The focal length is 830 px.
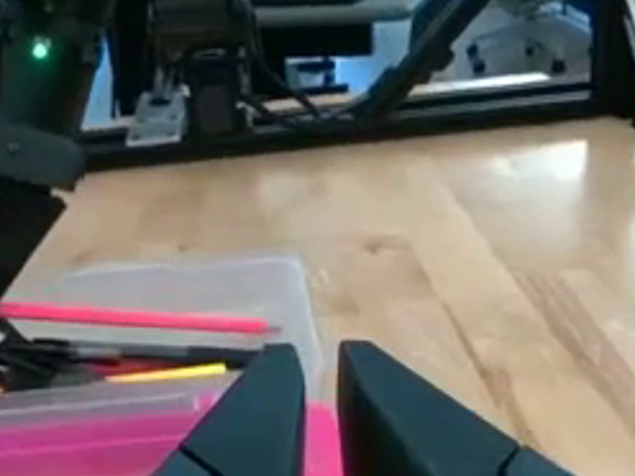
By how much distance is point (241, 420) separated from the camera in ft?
0.263

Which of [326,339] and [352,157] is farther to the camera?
[352,157]

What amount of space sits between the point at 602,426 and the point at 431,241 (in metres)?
0.207

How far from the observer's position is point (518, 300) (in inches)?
19.13

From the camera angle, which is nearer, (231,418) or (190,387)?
(231,418)

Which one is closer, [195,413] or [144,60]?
[195,413]

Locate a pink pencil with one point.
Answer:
(154, 318)

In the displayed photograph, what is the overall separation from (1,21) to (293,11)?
0.730m

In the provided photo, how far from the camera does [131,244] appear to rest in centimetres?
59.3

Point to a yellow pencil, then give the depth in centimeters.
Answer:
[183,372], 40.2 centimeters

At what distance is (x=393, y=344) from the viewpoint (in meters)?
0.449

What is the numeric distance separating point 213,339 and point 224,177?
0.940 feet

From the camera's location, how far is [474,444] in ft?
0.252

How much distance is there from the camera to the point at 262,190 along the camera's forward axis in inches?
26.59

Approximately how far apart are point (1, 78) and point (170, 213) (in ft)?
0.922

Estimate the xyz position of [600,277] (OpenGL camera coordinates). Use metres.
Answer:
(0.163, -0.023, -0.503)

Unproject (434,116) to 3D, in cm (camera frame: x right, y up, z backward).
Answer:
(10.4, 11.2, -77.2)

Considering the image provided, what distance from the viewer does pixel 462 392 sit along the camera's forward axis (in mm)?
407

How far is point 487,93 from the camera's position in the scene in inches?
32.18
